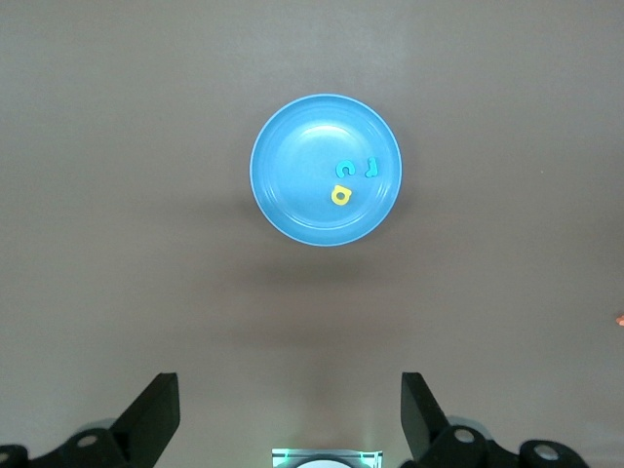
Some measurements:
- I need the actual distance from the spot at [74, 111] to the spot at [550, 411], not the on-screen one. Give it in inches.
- 33.8 in.
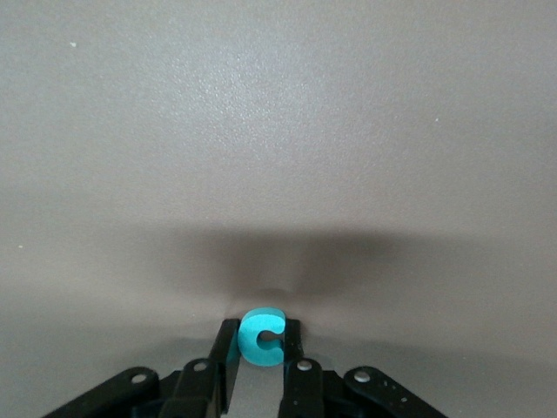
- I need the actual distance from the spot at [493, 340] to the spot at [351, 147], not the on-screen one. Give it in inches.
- 4.4 in.
